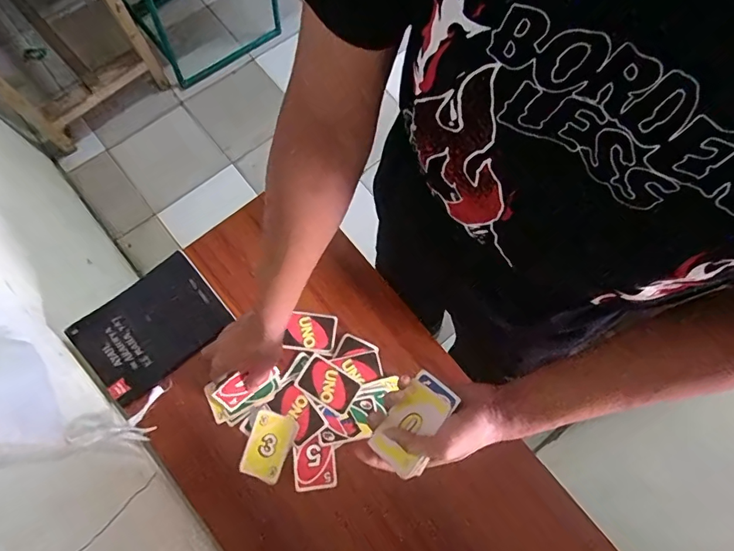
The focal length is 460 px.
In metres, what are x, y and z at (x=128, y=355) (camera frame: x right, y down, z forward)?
(-0.336, 0.112, 0.650)

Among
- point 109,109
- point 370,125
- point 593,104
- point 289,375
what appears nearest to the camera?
point 593,104

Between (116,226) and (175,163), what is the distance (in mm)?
294

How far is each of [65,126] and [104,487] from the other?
1.381 m

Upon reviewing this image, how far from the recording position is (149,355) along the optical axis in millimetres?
657

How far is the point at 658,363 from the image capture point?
0.400 m

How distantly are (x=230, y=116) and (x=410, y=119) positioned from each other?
4.614 feet

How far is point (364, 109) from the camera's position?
37.2cm

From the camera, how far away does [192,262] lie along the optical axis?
0.678 m

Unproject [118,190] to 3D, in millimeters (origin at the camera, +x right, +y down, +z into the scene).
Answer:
(-796, -273, 1480)

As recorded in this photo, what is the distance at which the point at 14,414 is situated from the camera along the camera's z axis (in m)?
0.446

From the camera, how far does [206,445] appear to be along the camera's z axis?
710 millimetres

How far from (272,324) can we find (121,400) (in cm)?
27.6

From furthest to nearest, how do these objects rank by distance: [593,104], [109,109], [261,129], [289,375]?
1. [261,129]
2. [109,109]
3. [289,375]
4. [593,104]

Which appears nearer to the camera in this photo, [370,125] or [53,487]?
[370,125]

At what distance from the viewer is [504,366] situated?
24.02 inches

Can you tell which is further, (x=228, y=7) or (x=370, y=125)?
(x=228, y=7)

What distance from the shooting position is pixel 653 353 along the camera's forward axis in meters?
0.405

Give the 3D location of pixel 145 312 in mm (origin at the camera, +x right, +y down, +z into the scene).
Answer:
(-318, 53, 665)

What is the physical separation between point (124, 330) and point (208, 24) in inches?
60.26

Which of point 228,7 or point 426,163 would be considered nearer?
point 426,163

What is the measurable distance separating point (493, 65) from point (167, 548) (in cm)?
57.8

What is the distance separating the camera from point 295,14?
176.6 cm
